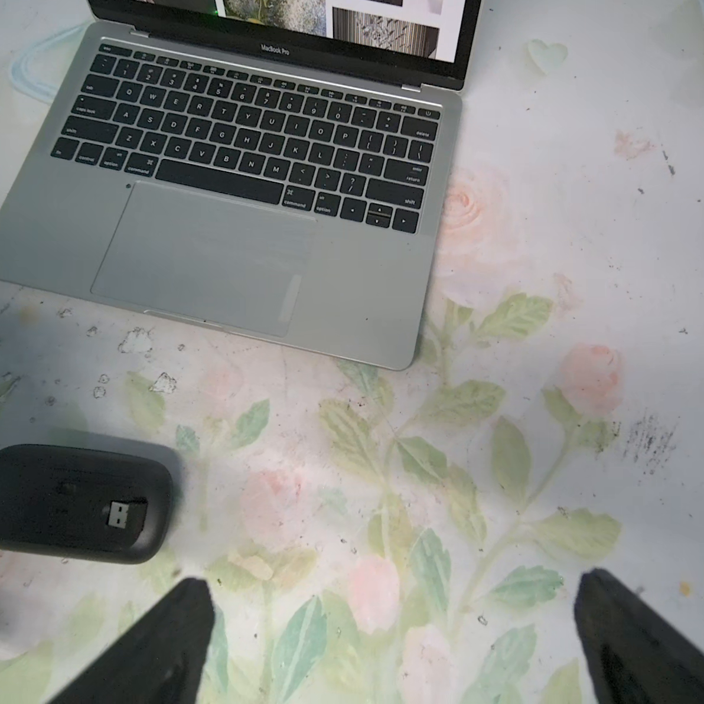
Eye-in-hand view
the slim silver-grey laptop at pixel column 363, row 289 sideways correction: Left by 1.5 centimetres
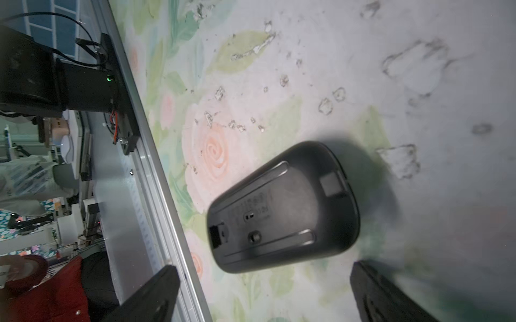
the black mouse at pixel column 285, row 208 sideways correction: Right by 1.2 centimetres
